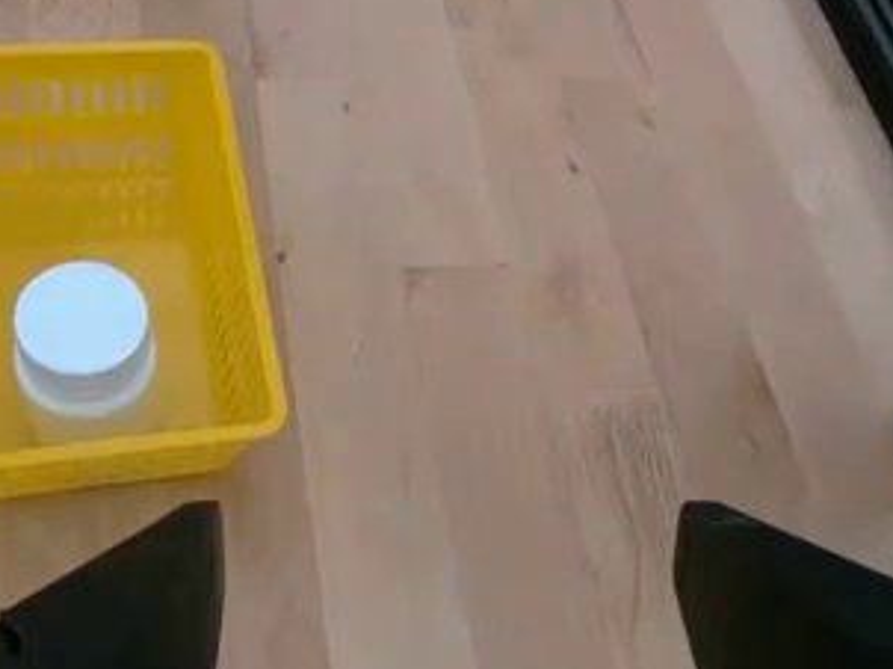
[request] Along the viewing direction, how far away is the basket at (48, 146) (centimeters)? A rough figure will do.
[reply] about 34cm
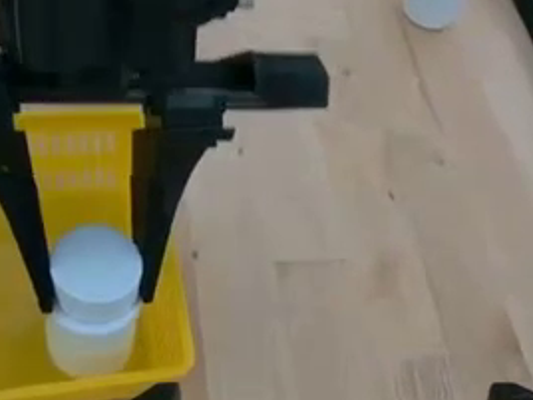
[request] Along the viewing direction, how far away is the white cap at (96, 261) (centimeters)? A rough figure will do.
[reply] about 25cm
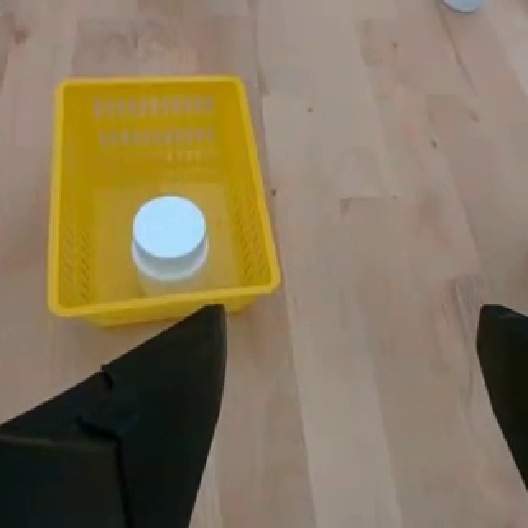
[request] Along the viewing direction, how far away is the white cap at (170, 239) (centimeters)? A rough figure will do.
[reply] about 26cm
